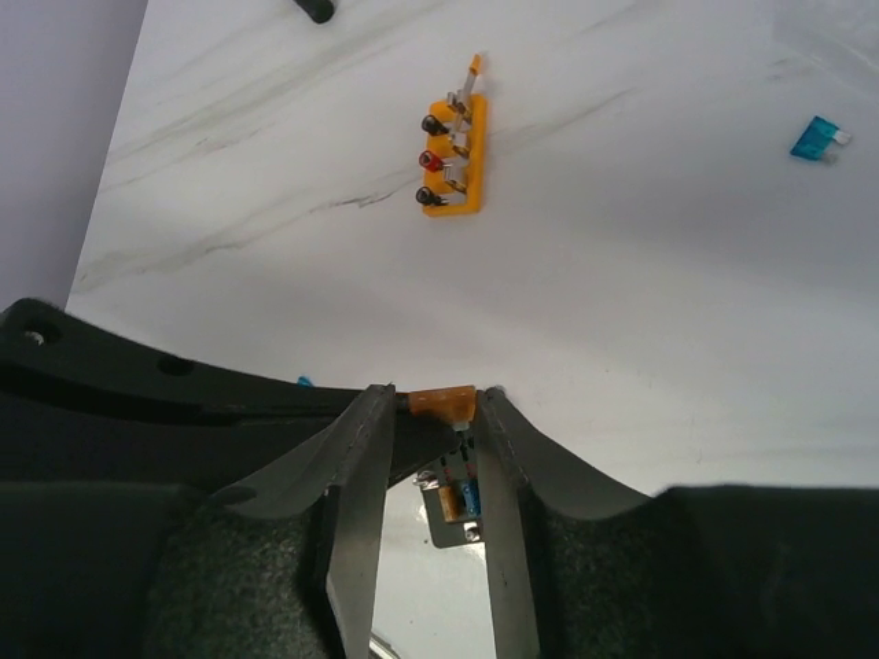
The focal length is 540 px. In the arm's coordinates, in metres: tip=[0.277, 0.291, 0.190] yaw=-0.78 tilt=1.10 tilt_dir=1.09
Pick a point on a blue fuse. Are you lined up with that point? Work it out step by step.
Blue fuse: pixel (813, 143)
Going straight down, the gripper lands at: (596, 404)
Gap right in the image: about 0.110 m
Gap up in the image: about 0.121 m
Image right, in the arm's axes = (cos(yaw), sin(yaw)) = (cos(-0.78), sin(-0.78)) = (0.711, -0.703)
Image up, in the arm's axes = (-sin(yaw), cos(yaw)) = (0.703, 0.711)
Move = gap right * image right + gap up * image up = 0.110 * (0.711, -0.703) + 0.121 * (0.703, 0.711) = (0.163, 0.009) m
New position = tip + move = (0.277, 0.291) + (0.163, 0.009) = (0.440, 0.300) m
Length of the move = sqrt(0.163^2 + 0.009^2) = 0.163 m
Lined up (within 0.02 m)? 0.163 >= 0.02, so no
